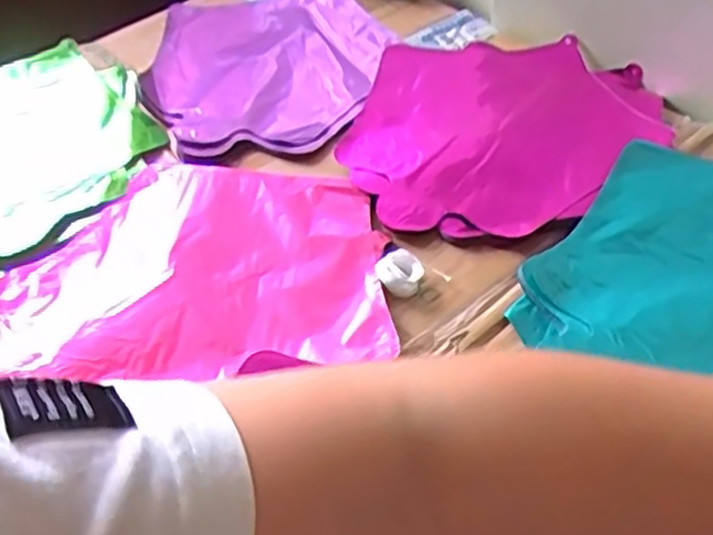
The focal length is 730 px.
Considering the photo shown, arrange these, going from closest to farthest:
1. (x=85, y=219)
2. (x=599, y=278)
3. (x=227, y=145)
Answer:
(x=599, y=278) < (x=85, y=219) < (x=227, y=145)

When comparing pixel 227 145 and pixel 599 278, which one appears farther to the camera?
pixel 227 145

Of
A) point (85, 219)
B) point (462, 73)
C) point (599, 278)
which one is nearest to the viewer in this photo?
point (599, 278)

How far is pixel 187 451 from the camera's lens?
18.1 centimetres

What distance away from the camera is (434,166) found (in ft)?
1.763

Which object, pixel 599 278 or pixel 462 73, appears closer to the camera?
pixel 599 278

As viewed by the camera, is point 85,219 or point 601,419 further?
point 85,219

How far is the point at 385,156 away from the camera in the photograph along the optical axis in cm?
54.1

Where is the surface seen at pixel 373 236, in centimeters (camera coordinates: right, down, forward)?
(1.2, -2.1, 48.6)

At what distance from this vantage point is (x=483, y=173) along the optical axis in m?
0.532

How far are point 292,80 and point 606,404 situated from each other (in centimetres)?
47.3

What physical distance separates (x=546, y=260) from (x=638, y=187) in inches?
4.02

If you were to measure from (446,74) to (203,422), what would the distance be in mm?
520

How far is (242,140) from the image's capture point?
0.568m

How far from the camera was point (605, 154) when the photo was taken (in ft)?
1.746

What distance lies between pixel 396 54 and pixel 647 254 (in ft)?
1.016

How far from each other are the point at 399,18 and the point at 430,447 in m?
0.615

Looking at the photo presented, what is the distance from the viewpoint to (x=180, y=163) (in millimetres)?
542

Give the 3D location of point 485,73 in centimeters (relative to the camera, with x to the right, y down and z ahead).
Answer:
(11.5, -17.2, 65.1)

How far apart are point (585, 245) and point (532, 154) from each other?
101 mm

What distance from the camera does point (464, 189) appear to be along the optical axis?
0.519 metres

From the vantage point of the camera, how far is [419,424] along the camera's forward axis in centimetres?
21.0

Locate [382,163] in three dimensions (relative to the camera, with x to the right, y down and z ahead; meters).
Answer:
(0.019, -0.076, 0.536)
